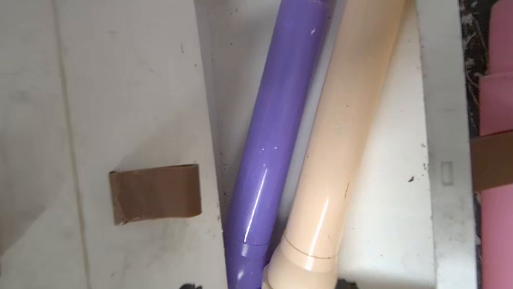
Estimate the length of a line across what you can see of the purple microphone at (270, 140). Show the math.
Actual size ≈ 3.1 cm
Edge pixels: (247, 135), (293, 146)
Size in the image = √((293 − 247)² + (146 − 135)²) = 47 px
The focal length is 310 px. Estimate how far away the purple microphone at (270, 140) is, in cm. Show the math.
Depth = focal length × actual size ÷ size in the image = 310 × 3.1 ÷ 47 = 20.4 cm
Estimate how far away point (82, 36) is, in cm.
12.4
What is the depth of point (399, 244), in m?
0.199
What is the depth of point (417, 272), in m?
0.195
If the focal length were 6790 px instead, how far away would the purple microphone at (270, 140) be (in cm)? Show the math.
Depth = focal length × actual size ÷ size in the image = 6790 × 3.1 ÷ 47 = 447.9 cm
